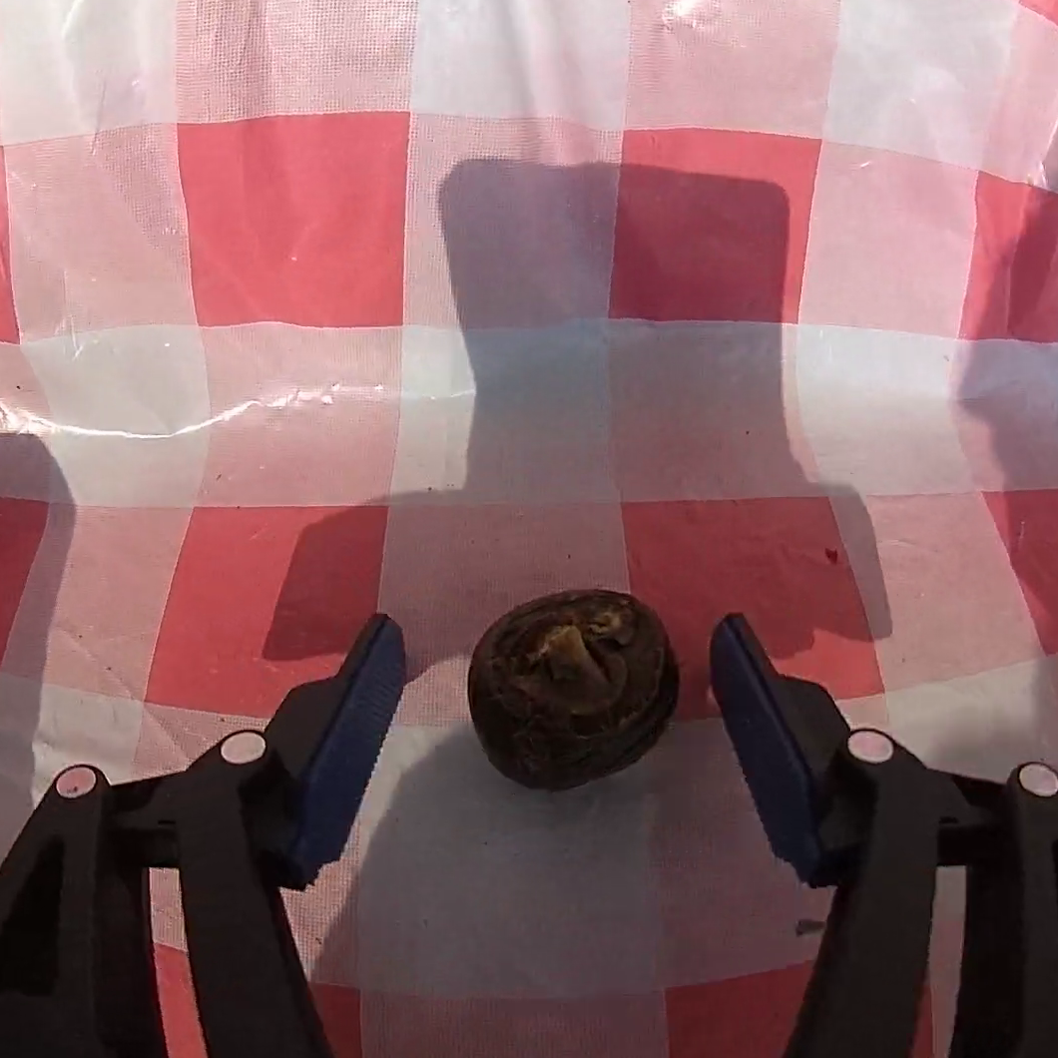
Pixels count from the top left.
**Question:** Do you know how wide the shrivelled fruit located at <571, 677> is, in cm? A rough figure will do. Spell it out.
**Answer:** four centimetres

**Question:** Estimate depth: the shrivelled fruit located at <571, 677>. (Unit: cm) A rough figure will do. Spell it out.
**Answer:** ten centimetres

